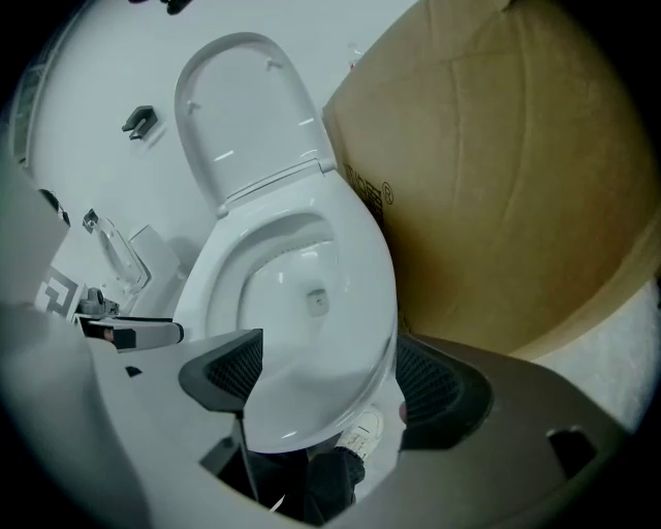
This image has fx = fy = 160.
depth from camera for pixel (467, 335)
A. 0.062 m
B. 0.110 m
C. 0.195 m
Answer: B
Figure out whether pixel (347, 232) or pixel (186, 254) is nearer the camera.
A. pixel (347, 232)
B. pixel (186, 254)
Answer: A
How far is pixel (186, 254) from pixel (467, 335)?
A. 0.345 m
B. 1.387 m
C. 0.873 m
D. 0.549 m
Answer: B
how far away is pixel (206, 256) from the camera in this shot
A. 0.090 m
B. 0.160 m
C. 0.283 m
D. 0.502 m
Answer: C
the depth at pixel (434, 213)?
A. 0.121 m
B. 0.404 m
C. 0.270 m
D. 0.181 m
Answer: A
